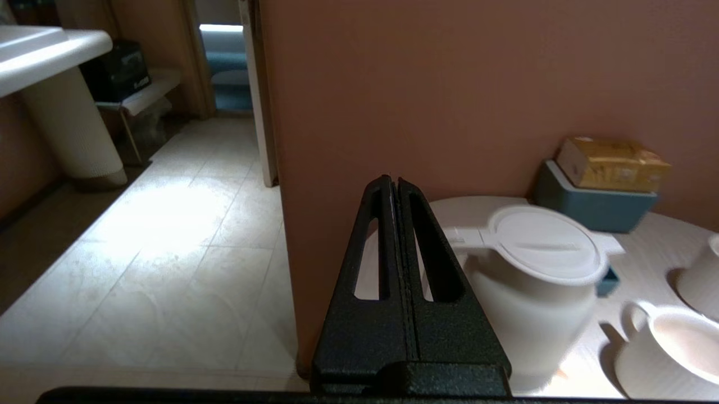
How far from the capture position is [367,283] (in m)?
0.558
